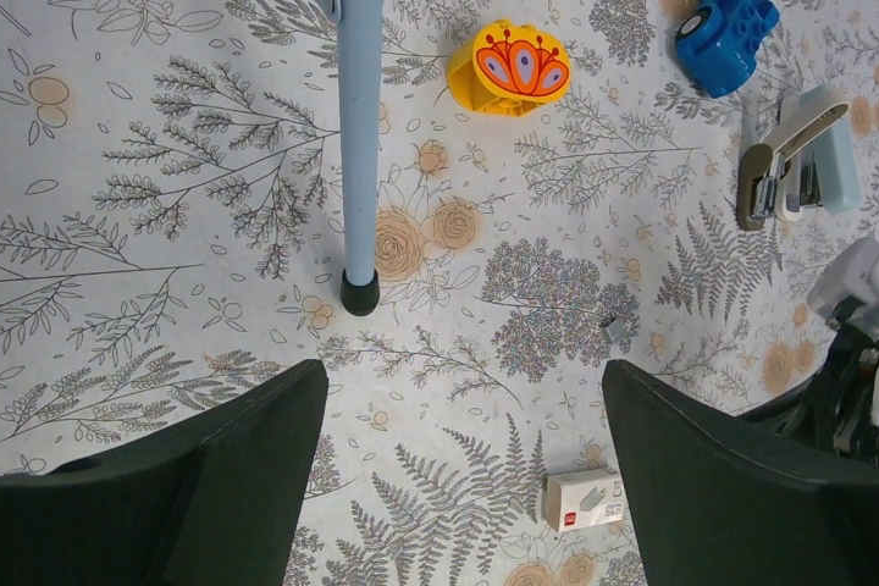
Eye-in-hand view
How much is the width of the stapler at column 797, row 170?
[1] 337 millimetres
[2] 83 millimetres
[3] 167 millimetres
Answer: [2]
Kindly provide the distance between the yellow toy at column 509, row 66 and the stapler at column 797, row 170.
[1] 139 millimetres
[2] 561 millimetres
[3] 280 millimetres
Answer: [3]
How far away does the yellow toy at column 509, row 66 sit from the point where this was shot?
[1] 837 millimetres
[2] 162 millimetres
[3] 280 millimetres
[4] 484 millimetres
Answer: [3]
